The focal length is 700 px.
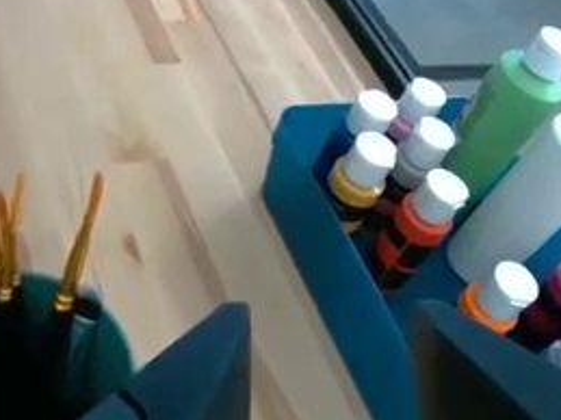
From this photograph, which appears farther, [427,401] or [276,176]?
[276,176]

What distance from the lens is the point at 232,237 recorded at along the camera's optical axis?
1.540 ft

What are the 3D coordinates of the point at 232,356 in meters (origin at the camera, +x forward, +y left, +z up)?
(0.087, 0.006, -0.018)

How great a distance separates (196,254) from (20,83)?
0.18 m

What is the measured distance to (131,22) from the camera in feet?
1.88

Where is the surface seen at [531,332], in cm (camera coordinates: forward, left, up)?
(45.7, -16.3, -8.0)

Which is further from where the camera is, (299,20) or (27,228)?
(299,20)

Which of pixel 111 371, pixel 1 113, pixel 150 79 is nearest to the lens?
pixel 111 371

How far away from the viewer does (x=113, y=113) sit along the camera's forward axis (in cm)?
50.3

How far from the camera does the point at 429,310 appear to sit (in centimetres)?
10.1

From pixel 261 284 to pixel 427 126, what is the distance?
5.73 inches

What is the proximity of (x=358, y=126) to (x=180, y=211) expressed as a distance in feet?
0.42

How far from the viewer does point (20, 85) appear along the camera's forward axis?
0.49 m

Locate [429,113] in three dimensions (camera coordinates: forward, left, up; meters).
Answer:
(0.471, -0.099, 0.064)

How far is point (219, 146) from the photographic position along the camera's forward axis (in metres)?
0.52

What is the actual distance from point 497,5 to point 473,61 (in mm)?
459

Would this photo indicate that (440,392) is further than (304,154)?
No

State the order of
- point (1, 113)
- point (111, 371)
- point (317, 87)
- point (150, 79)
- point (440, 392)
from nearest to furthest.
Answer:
1. point (440, 392)
2. point (111, 371)
3. point (1, 113)
4. point (150, 79)
5. point (317, 87)

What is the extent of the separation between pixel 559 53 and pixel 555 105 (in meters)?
0.03

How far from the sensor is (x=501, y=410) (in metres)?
0.07

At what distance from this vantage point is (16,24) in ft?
1.73

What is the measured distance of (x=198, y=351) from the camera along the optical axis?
0.282 ft

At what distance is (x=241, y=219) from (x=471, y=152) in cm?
16.5
